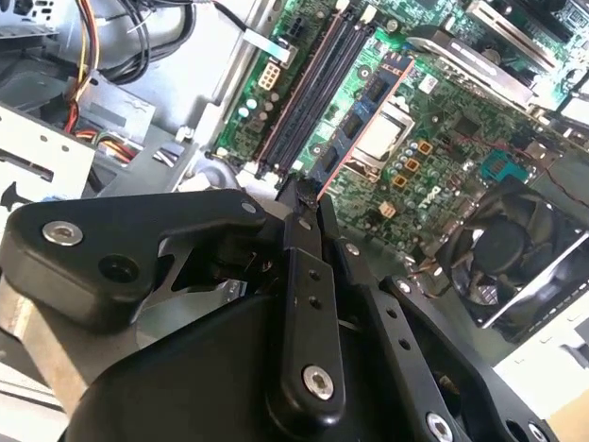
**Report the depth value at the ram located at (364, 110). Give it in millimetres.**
around 157 mm

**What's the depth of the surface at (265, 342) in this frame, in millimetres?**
around 76 mm

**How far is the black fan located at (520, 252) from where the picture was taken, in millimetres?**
around 258 mm

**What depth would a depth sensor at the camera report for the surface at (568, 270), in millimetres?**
around 236 mm

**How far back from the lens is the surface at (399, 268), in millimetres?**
around 381 mm

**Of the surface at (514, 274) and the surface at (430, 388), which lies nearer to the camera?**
the surface at (430, 388)

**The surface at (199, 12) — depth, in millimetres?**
around 295 mm

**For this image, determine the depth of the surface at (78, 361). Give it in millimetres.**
around 61 mm

